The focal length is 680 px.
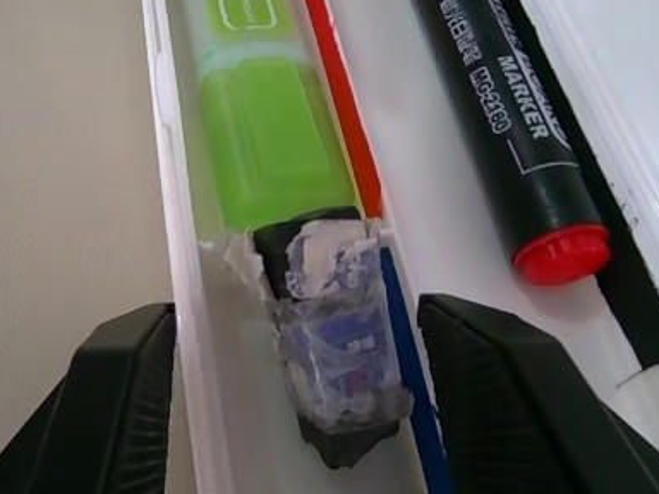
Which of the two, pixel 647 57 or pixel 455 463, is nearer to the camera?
pixel 455 463

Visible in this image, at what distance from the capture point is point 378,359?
109 mm

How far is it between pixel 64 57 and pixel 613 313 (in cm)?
13.5

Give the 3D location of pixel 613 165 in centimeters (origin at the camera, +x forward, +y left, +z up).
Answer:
(14.9, -5.9, 1.7)

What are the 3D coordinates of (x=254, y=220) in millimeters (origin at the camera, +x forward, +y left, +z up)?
(120, 13, 5)

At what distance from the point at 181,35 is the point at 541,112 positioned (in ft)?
0.264

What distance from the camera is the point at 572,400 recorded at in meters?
0.070

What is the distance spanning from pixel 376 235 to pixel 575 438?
5.7 cm

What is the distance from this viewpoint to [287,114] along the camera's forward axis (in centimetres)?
13.2

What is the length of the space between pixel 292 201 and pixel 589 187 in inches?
2.49

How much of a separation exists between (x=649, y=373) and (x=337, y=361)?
0.067 metres

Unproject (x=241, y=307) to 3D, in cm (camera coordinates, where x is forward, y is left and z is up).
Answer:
(13.5, 1.8, -1.2)

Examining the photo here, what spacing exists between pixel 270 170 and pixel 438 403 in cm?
5.1

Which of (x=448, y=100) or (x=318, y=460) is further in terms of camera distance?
(x=448, y=100)

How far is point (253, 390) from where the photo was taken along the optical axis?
12.6 centimetres

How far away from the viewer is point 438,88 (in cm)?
17.1

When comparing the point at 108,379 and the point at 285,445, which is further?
the point at 285,445

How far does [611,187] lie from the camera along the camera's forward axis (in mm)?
145

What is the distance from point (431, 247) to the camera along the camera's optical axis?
0.150m

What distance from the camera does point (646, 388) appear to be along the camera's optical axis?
5.38 inches

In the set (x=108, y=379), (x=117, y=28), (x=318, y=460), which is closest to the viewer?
(x=108, y=379)

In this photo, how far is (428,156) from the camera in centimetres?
16.1

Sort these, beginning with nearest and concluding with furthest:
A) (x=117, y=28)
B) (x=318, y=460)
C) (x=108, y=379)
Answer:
(x=108, y=379)
(x=318, y=460)
(x=117, y=28)
